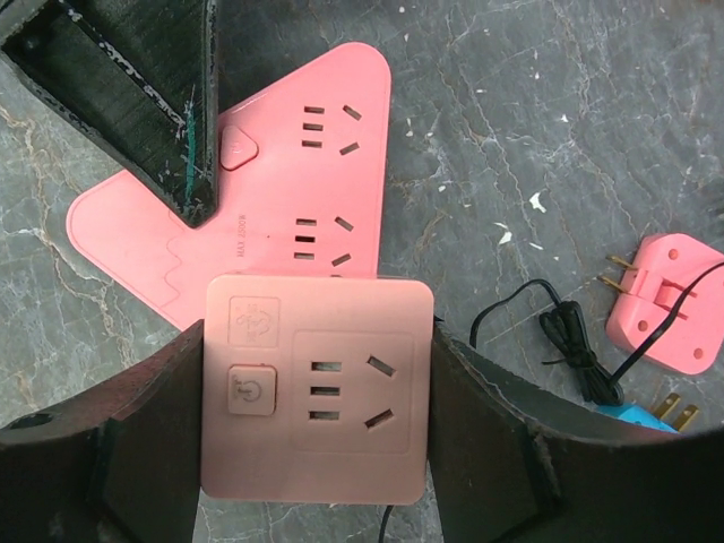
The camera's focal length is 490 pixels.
What depth would a depth sensor at the camera report for point (259, 46)?
A) 22.6 cm
B) 14.7 cm
C) 34.8 cm
A
Which one is closer to the lens, point (419, 270) or point (308, 160), in this image?
A) point (419, 270)
B) point (308, 160)
B
i need the depth for point (100, 339)
A) 8.4 cm
B) 21.4 cm
C) 13.4 cm
B
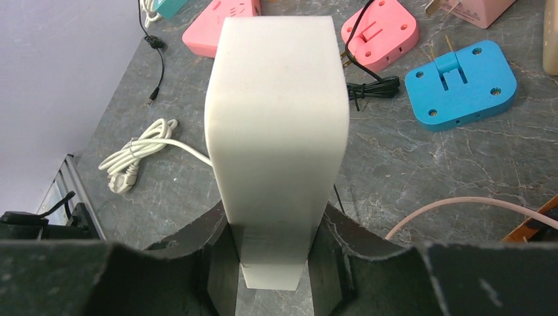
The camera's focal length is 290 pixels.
What depth would a depth sensor at the camera report for point (399, 164)?
A) 6.7 cm
B) 23.2 cm
C) 12.5 cm
D) 43.2 cm
B
Which one is closer to the lens, point (468, 226) or point (530, 241), in this image?
A) point (468, 226)
B) point (530, 241)
B
i need the depth for point (113, 150)
A) 55.6 cm
B) 102.2 cm
A
